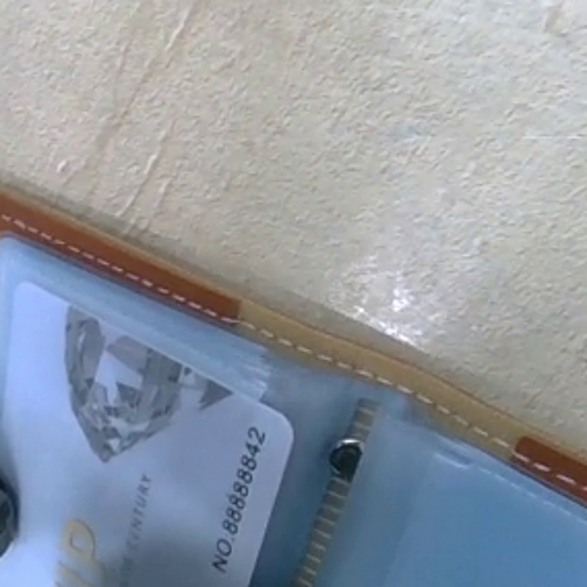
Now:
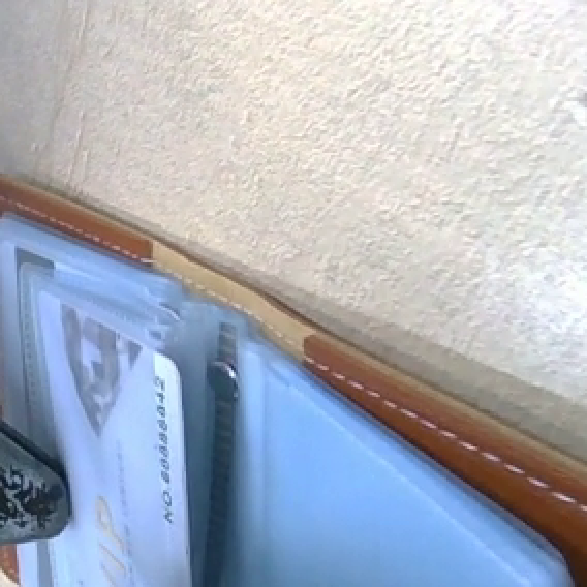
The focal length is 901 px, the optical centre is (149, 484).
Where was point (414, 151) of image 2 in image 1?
out of view
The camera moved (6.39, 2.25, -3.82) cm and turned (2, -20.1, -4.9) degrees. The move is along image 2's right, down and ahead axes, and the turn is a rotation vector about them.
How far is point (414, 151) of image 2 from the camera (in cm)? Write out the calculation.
Match in image 1: out of view, so can't triangulate
Depth ≈ 10.6 cm
